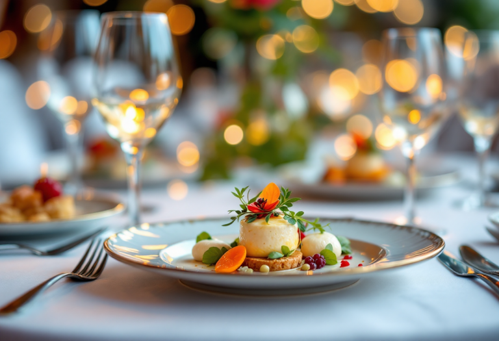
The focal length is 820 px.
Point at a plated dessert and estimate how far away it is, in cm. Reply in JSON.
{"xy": [272, 238], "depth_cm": 66.6}
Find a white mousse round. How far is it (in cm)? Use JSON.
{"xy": [268, 236], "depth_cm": 66.6}
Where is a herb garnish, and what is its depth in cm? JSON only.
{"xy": [272, 207], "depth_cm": 68.9}
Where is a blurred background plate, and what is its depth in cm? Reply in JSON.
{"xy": [360, 190], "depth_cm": 108.7}
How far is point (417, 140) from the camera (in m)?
0.916
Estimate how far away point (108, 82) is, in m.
0.855
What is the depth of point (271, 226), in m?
0.668
